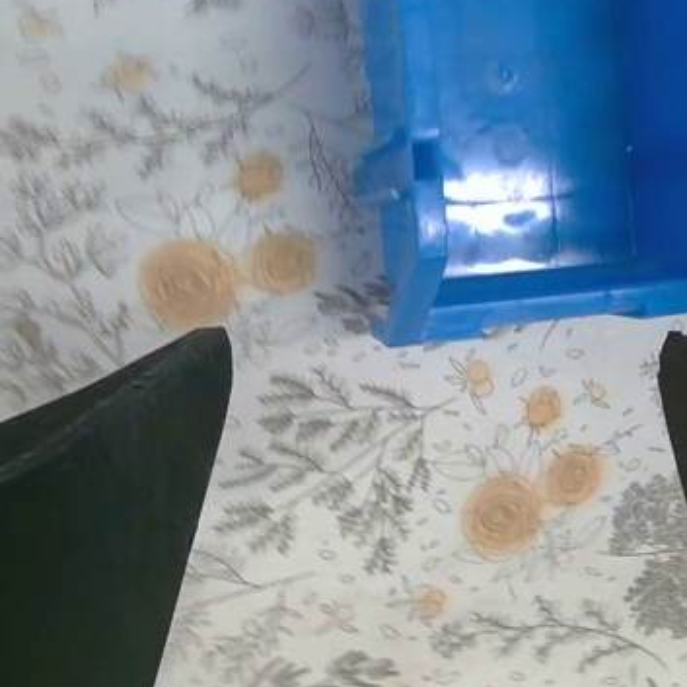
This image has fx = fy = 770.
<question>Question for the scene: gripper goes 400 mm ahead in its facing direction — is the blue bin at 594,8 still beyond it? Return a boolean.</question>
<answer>False</answer>
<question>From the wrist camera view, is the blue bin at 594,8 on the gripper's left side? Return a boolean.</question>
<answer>False</answer>
